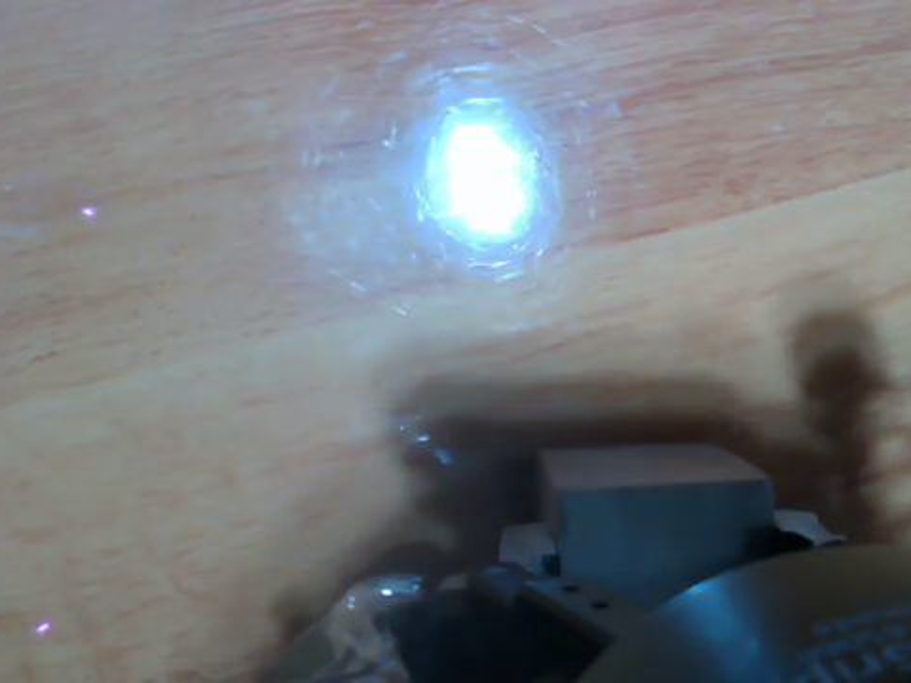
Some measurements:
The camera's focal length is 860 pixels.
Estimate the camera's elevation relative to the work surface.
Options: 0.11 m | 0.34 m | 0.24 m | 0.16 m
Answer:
0.24 m
